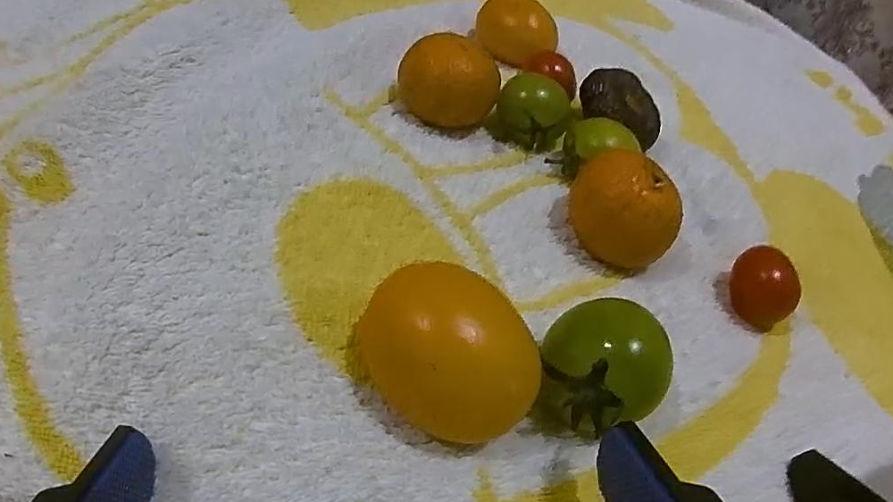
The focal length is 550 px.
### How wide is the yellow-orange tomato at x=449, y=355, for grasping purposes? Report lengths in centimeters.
3.3 cm

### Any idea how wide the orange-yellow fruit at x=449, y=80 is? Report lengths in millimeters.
37 mm

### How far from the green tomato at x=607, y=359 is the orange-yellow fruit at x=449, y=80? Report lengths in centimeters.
11.7 cm

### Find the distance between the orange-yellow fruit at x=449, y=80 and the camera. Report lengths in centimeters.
18.6 cm

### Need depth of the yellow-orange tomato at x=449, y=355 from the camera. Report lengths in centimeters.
10.7 cm

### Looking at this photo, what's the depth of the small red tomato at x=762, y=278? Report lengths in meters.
0.152 m

